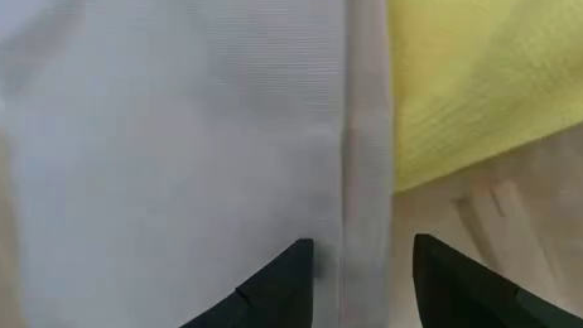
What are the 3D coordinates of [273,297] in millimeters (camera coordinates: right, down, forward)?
(-3, 23, 69)

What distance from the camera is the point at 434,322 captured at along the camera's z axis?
0.086 meters

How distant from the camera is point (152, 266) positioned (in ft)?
0.477

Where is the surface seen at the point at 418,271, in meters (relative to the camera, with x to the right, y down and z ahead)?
(0.031, 0.027, 0.098)

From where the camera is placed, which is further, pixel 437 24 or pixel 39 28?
pixel 39 28

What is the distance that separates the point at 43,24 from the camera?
14.8 centimetres

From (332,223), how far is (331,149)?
22 mm

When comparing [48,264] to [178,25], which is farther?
[48,264]

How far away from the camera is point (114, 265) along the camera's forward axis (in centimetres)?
15.1

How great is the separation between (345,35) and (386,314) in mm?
84

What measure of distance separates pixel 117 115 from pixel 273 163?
58 millimetres

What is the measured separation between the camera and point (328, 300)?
0.410ft

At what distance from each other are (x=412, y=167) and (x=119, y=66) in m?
0.100

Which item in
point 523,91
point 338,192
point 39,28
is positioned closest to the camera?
point 523,91

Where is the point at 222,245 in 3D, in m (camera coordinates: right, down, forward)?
(-0.022, 0.027, 0.136)

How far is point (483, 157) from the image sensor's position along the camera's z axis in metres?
0.107

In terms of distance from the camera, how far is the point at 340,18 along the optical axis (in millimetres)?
114

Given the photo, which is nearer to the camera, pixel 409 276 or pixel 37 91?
pixel 409 276

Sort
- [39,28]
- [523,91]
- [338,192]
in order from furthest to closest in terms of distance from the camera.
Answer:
1. [39,28]
2. [338,192]
3. [523,91]

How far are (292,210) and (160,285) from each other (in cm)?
5.7

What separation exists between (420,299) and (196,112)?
88 mm

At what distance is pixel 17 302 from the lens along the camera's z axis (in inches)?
7.13

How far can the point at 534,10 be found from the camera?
0.096 metres
